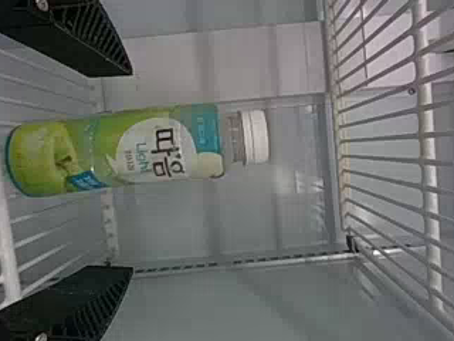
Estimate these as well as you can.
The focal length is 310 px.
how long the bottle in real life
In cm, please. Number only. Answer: 17.7
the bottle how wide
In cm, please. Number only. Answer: 5.1
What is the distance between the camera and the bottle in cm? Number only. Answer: 20.5
